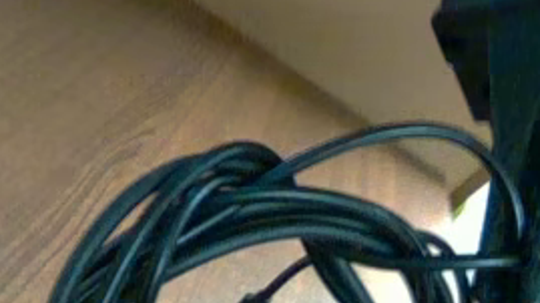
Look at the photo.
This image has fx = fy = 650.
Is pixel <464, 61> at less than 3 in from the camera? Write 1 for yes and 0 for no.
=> 0
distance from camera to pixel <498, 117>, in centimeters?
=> ~16.0 cm
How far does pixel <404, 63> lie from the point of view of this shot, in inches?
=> ~37.1 in
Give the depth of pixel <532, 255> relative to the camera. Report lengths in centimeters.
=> ~14.2 cm
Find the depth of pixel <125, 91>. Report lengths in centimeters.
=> ~64.3 cm
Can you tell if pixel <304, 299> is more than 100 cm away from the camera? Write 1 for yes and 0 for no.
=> 0
